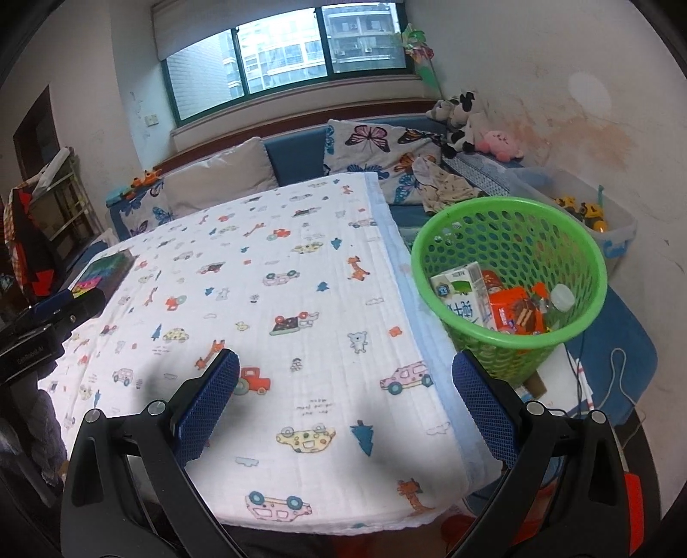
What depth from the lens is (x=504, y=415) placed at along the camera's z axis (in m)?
0.062

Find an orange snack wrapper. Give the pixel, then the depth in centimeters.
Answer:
(513, 310), 31.4 centimeters

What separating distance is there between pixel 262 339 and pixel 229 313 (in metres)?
0.075

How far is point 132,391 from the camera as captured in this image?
0.234 metres

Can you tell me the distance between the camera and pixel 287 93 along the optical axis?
1.591 metres

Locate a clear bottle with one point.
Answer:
(558, 298)

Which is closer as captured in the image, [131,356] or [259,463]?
[259,463]

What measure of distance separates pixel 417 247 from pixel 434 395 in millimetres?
197

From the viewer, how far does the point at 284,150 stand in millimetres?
1228

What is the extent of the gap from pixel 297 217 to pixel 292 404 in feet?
1.215

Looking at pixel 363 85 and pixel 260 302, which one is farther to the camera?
pixel 363 85

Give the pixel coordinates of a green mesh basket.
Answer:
(510, 223)

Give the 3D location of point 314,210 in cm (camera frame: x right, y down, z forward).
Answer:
(-6.1, -13.5, 51.8)

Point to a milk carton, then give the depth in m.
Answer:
(462, 294), 0.321 m

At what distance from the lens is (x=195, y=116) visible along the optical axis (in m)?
1.642

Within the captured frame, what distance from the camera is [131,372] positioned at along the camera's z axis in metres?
0.258

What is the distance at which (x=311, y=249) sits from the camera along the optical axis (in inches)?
15.95

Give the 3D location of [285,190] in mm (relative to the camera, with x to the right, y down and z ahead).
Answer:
(-151, -220, 638)

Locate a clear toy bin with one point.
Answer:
(601, 223)

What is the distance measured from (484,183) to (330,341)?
102.5 centimetres

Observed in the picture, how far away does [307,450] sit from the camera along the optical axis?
0.182 meters

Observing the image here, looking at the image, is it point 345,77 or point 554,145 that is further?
point 345,77
